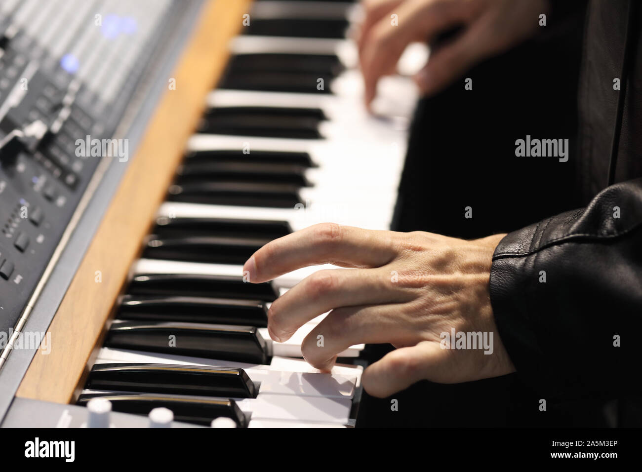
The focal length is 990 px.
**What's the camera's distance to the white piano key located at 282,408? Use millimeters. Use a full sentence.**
From the viewpoint of this photo, the white piano key located at 282,408 is 533 millimetres away.

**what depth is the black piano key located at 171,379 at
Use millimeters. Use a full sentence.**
The distance between the lens and the black piano key located at 171,379 is 546 millimetres.

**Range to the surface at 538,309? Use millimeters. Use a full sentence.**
The z-distance from the camera to the surface at 538,309 is 525 millimetres.

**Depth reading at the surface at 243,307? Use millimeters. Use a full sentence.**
The surface at 243,307 has a depth from the camera of 590 millimetres.

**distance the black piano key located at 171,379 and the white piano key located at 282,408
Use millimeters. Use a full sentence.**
The vector from the black piano key located at 171,379 to the white piano key located at 282,408 has a length of 64 millimetres.

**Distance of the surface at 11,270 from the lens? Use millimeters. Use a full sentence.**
The estimated depth of the surface at 11,270 from the camera is 548 millimetres.

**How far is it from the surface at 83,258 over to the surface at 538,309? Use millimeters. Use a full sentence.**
The surface at 538,309 lies at a distance from the surface at 83,258 of about 266 millimetres.

